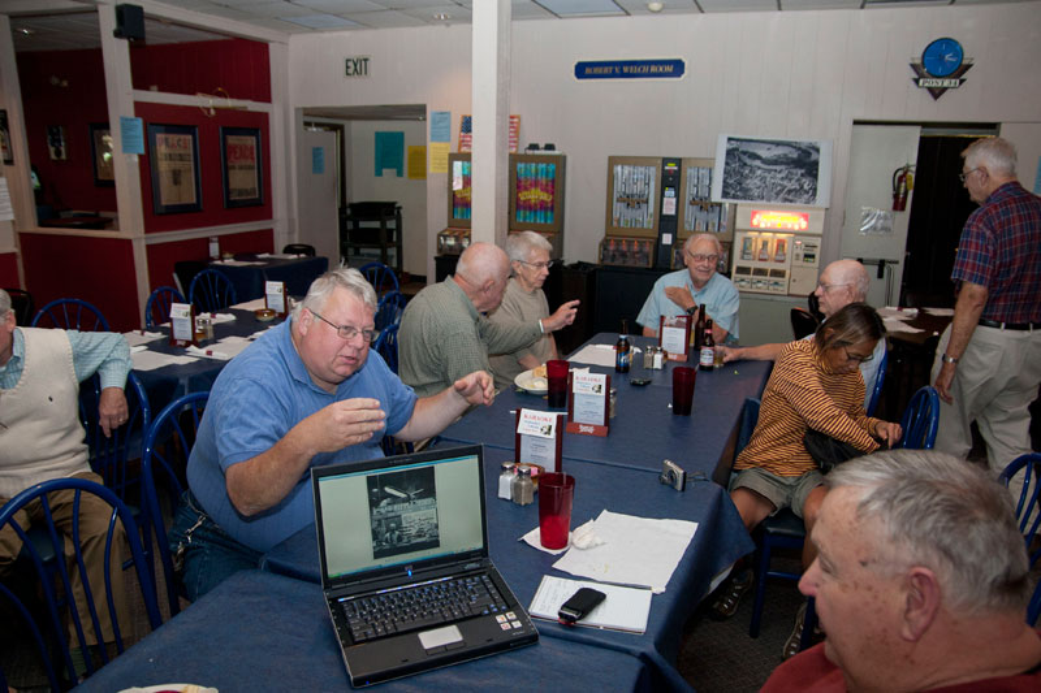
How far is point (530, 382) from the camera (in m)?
2.994
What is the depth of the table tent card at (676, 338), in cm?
375.4
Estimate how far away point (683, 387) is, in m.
2.781
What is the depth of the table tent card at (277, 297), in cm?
464.8
